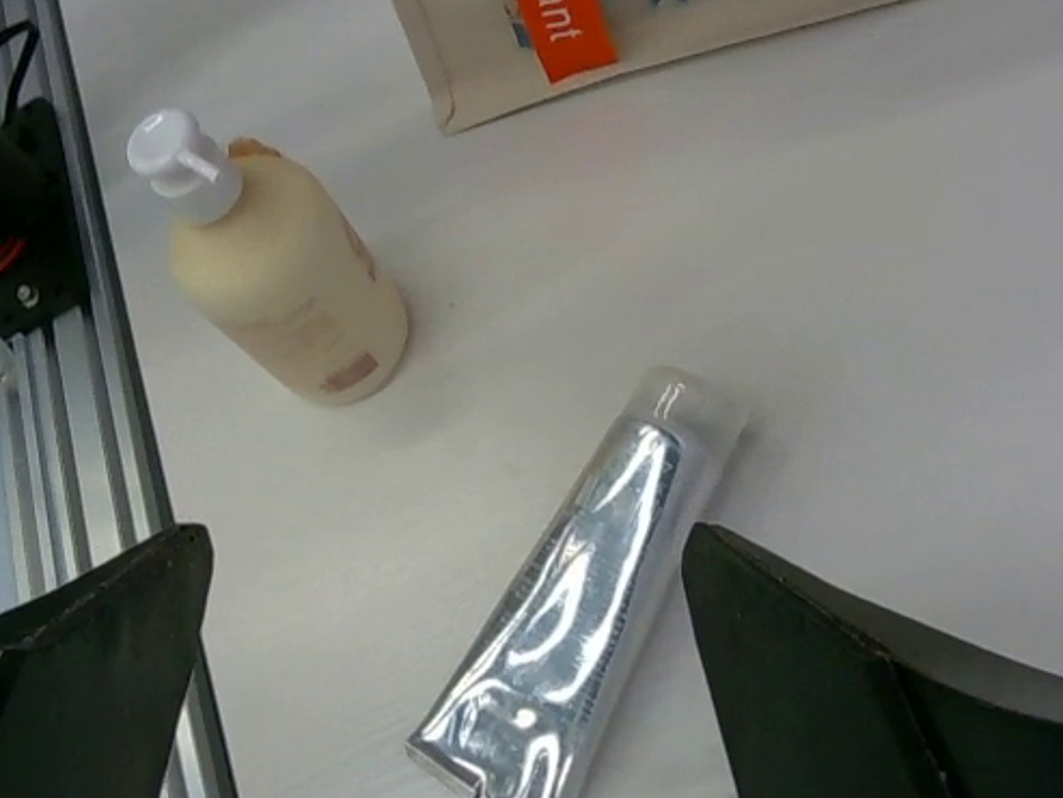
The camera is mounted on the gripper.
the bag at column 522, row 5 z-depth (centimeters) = 41.4
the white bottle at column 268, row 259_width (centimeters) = 7.2
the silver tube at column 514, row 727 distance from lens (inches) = 13.5
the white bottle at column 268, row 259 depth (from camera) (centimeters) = 34.2
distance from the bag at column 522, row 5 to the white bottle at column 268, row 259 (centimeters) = 19.2
